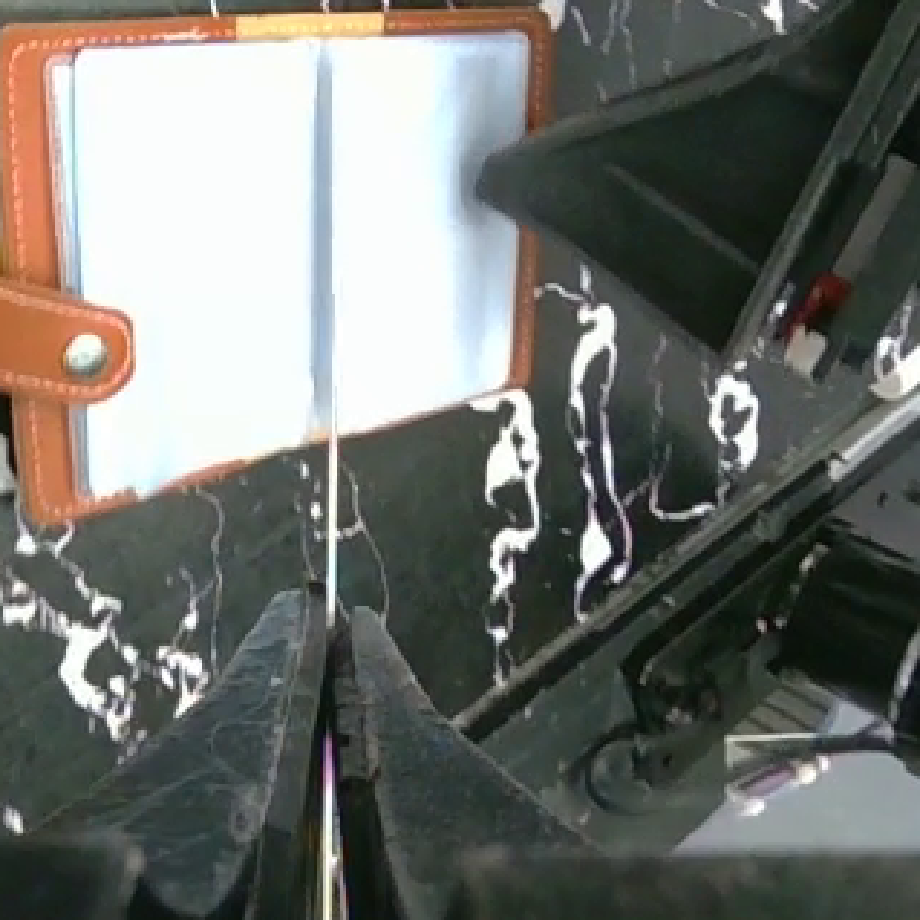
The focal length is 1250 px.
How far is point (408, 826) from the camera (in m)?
0.079
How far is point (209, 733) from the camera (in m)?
0.099
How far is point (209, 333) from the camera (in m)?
0.282
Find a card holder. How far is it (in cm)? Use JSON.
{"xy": [235, 154], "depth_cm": 27.1}
